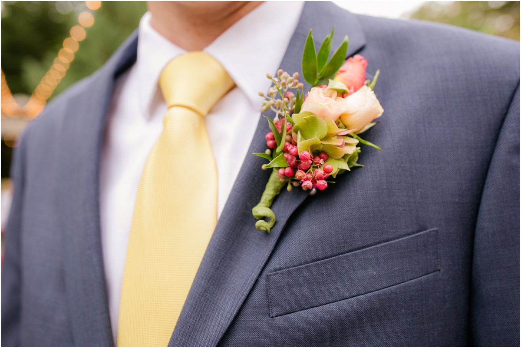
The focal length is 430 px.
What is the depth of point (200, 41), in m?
0.32
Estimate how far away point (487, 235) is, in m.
0.26
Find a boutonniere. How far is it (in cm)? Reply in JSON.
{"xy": [315, 123], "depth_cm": 22.9}
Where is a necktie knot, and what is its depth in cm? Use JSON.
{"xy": [194, 81], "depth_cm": 30.4}
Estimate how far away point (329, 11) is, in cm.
30.5
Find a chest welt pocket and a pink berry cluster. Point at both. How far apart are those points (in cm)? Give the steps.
Chest welt pocket: at (353, 274), depth ≈ 24.5 cm
Pink berry cluster: at (301, 162), depth ≈ 23.3 cm
Offset across the image ≈ 6.9 cm
Depth offset = 24.5 - 23.3 = 1.2 cm
Distance = sqrt(offset across the image^2 + depth offset^2) = sqrt(6.9^2 + 1.2^2) = 7.0 cm
